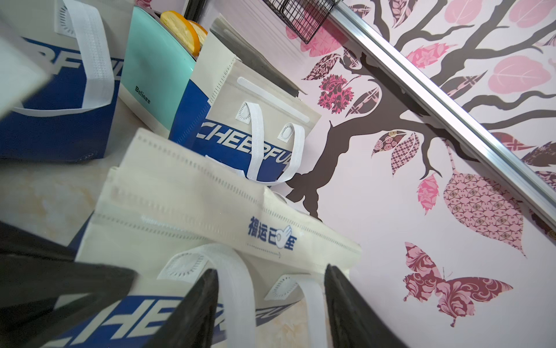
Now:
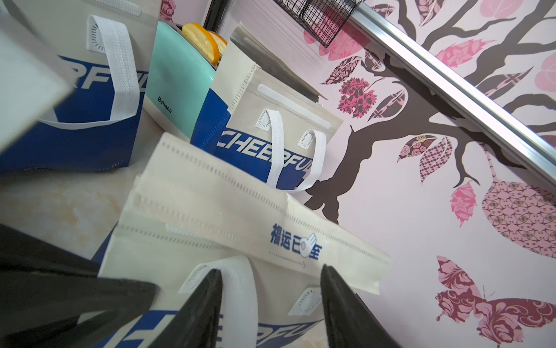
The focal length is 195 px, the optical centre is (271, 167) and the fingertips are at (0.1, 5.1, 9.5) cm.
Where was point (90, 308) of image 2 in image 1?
[68, 290]
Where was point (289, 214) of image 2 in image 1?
[265, 207]
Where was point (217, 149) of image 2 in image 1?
[197, 140]
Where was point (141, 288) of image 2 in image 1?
[119, 273]
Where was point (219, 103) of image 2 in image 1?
[199, 95]
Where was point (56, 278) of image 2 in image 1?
[32, 261]
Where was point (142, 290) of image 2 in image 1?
[120, 275]
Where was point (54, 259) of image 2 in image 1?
[30, 244]
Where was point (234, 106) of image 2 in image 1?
[214, 98]
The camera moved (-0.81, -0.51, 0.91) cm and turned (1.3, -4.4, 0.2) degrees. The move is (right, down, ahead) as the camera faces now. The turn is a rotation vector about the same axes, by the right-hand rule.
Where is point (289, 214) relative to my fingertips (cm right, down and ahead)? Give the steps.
Same point in image 1: (265, 207)
Lens distortion: small
Corrected for the turn = (265, 207) rotated by (-1.3, 4.4, -0.2) degrees = (280, 212)
Shift in x = 280 - 289 = -9 px, too small to triangulate
Depth ~ 11.8 cm
Right of the camera ~ 1.1 cm
Down from the camera ~ 2.6 cm
From the fingertips = (right, down, depth) - fingertips = (1.1, 2.6, 11.8) - (0.1, 5.1, 9.5) = (1.0, -2.5, 2.3) cm
Between the fingers? no
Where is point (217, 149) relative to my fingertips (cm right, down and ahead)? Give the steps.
Same point in image 1: (197, 140)
Lens distortion: small
Corrected for the turn = (197, 140) rotated by (-1.3, 4.4, -0.2) degrees = (214, 145)
Shift in y = 145 - 149 = -4 px, too small to triangulate
Depth ~ 28.1 cm
Right of the camera ~ -7.7 cm
Down from the camera ~ -2.4 cm
From the fingertips = (right, down, depth) - fingertips = (-7.7, -2.4, 28.1) - (0.1, 5.1, 9.5) = (-7.8, -7.5, 18.6) cm
Between the fingers? no
